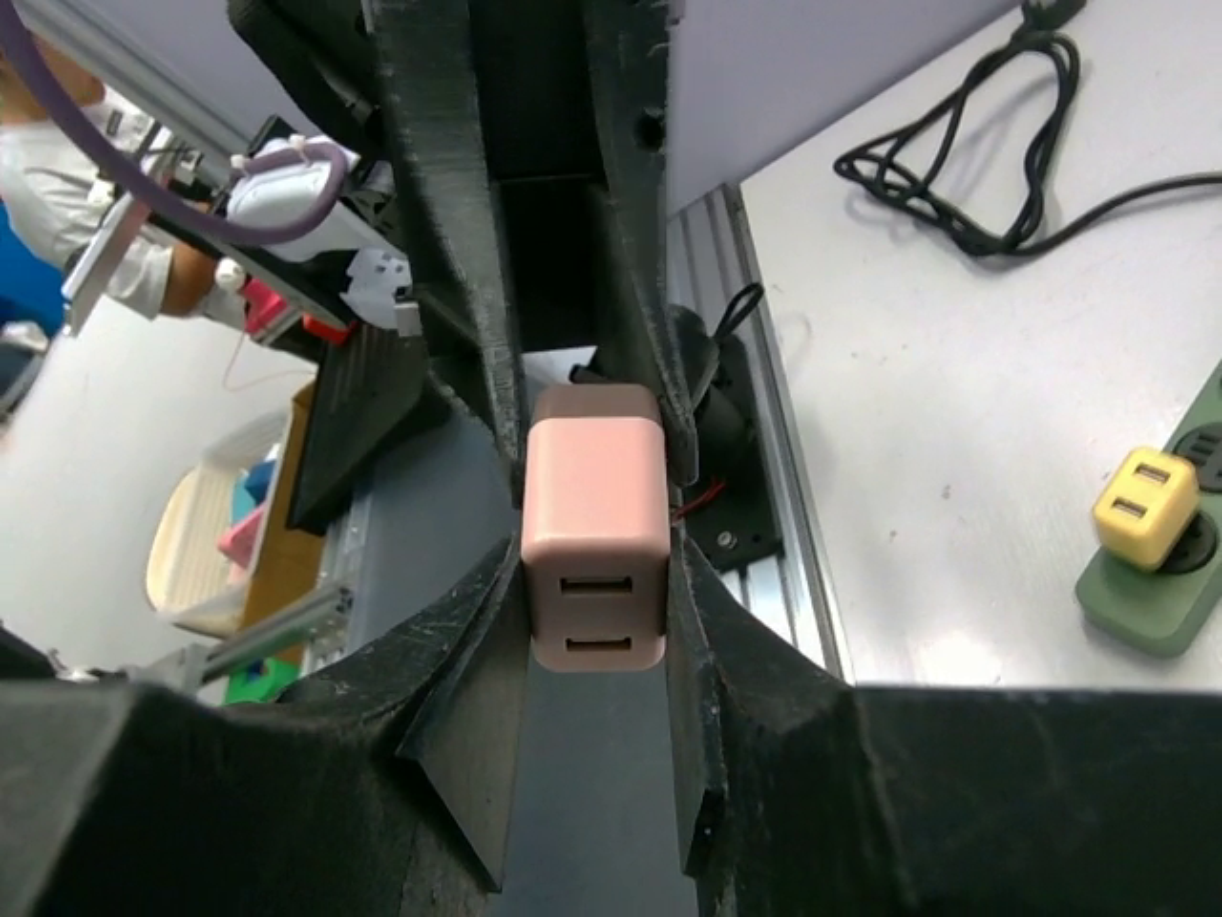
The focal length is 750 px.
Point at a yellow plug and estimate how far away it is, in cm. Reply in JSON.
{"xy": [1142, 507], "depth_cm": 31.6}
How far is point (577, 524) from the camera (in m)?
0.128
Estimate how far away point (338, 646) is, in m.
0.808
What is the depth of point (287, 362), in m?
1.482
